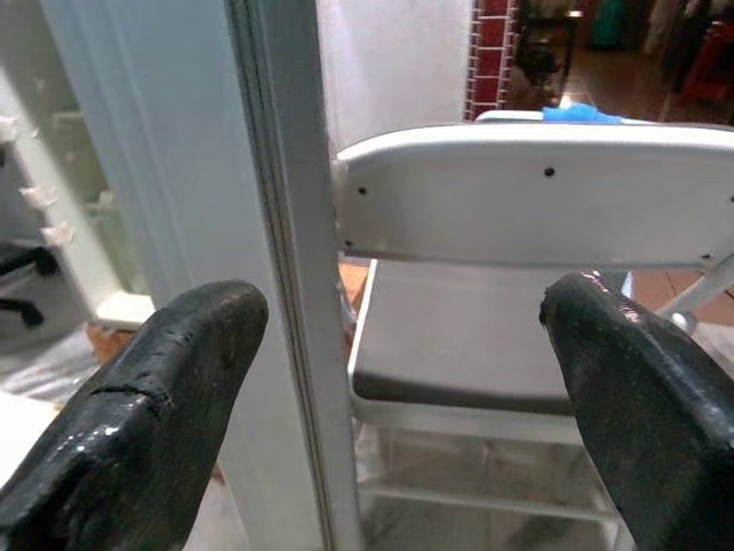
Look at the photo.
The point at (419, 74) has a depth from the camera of 90.3 cm.
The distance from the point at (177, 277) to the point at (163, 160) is 7.6 cm.
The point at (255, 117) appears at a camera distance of 21.7 cm.
